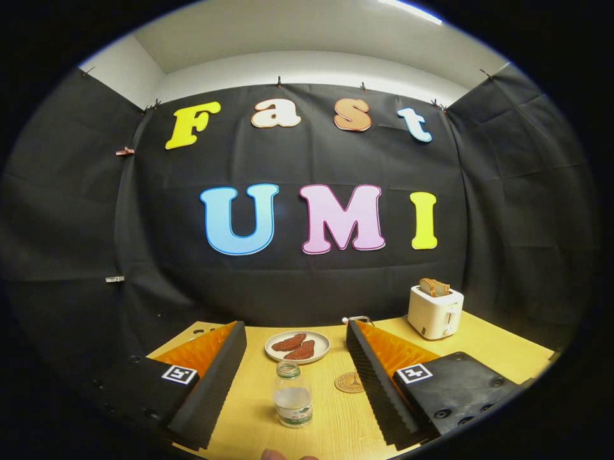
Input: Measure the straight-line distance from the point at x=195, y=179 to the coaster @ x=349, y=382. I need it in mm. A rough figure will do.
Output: 938 mm
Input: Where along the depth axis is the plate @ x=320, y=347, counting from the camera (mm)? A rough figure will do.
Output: 514 mm
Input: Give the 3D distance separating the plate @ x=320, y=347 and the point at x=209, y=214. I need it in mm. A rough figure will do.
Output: 658 mm
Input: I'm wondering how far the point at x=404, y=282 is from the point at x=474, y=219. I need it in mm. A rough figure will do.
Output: 612 mm
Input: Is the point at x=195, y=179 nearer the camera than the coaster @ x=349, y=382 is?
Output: No
